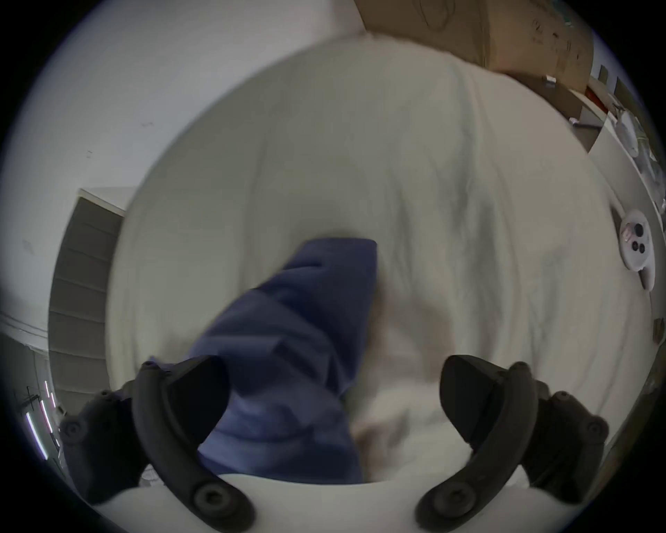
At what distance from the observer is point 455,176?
0.121 metres

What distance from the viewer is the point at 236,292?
0.156m

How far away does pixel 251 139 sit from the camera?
0.741 ft

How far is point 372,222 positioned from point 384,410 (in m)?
0.125

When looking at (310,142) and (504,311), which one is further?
(310,142)

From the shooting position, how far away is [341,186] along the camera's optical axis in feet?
0.489

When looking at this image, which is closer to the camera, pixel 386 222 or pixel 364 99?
pixel 386 222

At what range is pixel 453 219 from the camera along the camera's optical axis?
4.52 inches

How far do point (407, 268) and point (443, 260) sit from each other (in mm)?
24

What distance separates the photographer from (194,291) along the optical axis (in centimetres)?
17.9

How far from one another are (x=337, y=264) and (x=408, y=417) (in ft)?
0.359

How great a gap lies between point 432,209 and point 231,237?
17.8 cm

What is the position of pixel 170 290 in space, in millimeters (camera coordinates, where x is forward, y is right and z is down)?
(201, -215, 32)

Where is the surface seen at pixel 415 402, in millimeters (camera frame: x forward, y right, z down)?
(94, 50, 82)

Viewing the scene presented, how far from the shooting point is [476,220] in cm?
10.9

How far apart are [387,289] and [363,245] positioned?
3.4 cm

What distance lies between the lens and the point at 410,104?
0.503 feet

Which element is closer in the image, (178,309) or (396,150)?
(396,150)

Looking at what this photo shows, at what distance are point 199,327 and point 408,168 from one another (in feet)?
0.790

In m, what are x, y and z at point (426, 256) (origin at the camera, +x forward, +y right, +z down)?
(0.115, 0.059, -0.006)

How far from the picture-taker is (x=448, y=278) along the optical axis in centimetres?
10.7

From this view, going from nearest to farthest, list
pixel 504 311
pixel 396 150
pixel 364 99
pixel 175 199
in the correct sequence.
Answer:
pixel 504 311 → pixel 396 150 → pixel 364 99 → pixel 175 199

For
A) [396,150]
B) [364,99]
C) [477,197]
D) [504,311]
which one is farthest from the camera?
[364,99]
